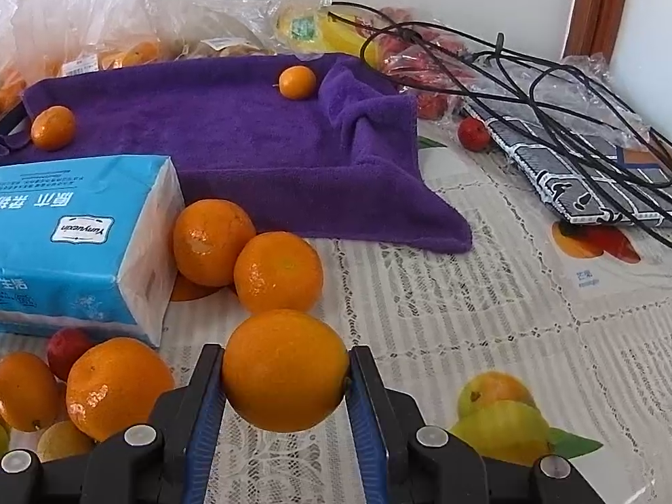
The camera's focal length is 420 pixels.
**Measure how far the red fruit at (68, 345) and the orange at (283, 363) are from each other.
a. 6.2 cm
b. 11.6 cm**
b

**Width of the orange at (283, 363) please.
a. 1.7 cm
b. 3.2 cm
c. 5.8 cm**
b

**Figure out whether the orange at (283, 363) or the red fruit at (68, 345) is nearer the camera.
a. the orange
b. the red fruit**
a

